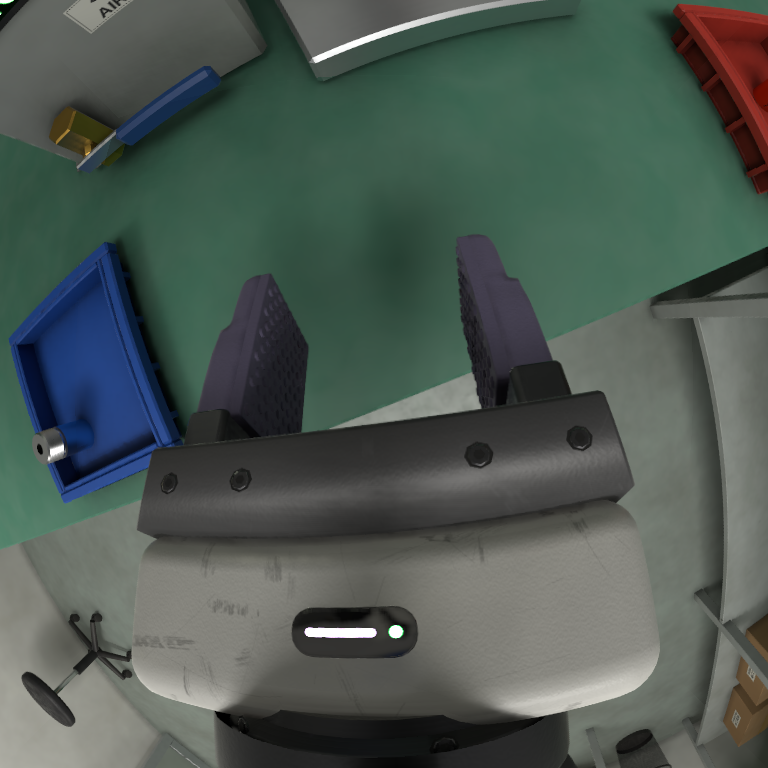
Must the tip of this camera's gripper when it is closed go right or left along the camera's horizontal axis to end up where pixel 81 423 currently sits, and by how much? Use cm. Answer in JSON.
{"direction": "left", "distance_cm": 23.4}

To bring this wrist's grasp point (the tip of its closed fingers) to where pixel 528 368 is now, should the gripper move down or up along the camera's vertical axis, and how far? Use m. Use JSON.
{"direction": "down", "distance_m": 0.026}

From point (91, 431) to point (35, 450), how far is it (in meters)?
0.05

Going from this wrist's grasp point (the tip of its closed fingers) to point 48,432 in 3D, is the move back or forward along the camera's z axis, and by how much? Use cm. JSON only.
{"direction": "forward", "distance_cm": 8.4}

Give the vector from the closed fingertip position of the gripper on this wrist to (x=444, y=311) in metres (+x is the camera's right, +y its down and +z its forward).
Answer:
(0.037, -0.012, 0.088)

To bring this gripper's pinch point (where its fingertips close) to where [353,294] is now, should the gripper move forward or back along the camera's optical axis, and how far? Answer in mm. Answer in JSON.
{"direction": "forward", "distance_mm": 93}

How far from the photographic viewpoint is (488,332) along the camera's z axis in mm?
86

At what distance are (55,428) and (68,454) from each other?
22mm

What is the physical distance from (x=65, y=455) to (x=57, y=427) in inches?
0.86

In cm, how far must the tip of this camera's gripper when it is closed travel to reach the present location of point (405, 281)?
9.4

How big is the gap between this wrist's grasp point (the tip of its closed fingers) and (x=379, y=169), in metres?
0.13

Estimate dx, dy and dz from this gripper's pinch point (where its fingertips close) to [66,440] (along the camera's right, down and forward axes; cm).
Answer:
(-23.1, 7.1, 9.5)

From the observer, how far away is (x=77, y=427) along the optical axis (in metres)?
0.24

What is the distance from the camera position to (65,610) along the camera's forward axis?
143.5 centimetres

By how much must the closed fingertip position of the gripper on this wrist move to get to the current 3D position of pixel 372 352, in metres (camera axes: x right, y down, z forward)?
(-0.003, 0.011, 0.096)

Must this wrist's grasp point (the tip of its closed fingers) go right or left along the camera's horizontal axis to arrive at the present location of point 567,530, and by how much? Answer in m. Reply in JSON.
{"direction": "right", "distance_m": 0.031}

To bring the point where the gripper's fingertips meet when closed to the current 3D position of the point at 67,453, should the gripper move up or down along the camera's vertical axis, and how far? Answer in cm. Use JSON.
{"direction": "down", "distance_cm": 8.1}

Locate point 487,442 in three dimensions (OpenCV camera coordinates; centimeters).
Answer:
(1.7, 1.0, 6.4)

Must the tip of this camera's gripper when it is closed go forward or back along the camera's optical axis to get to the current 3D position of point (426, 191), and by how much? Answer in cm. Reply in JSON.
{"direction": "forward", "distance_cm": 8.0}

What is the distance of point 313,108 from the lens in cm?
20.7
